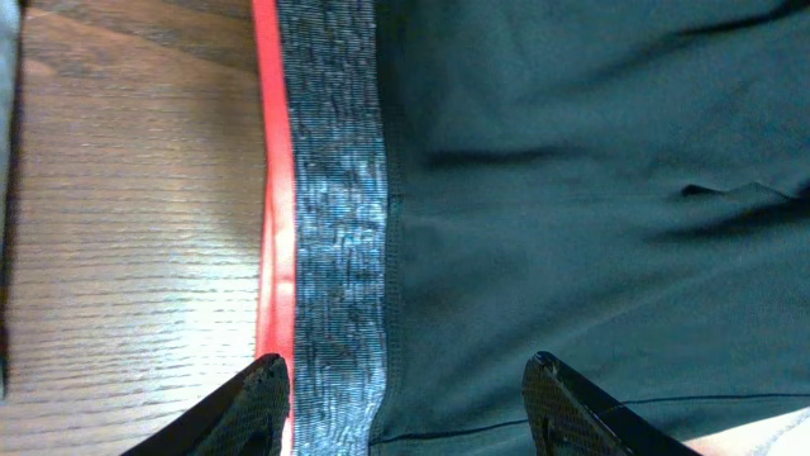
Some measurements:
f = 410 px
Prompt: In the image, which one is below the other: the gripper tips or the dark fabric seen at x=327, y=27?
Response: the gripper tips

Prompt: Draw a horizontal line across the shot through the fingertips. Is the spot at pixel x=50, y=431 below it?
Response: yes

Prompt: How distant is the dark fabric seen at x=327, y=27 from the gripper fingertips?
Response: approx. 13.7 centimetres

